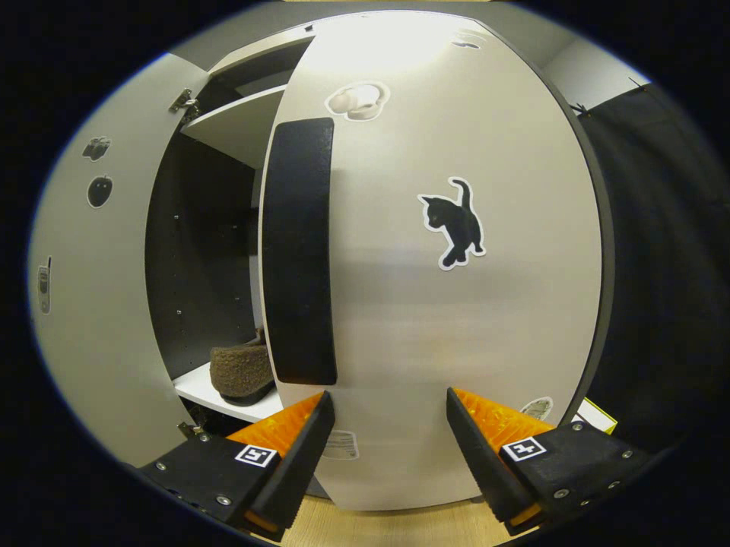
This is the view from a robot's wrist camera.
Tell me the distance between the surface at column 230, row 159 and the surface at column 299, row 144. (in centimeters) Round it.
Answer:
45 cm
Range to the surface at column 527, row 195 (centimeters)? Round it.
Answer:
12 cm
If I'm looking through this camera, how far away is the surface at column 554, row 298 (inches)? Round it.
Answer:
5 in
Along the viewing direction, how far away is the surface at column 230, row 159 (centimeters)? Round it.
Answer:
41 cm
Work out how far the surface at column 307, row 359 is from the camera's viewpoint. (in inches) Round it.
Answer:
4 in
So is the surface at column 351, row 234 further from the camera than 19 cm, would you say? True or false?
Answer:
false
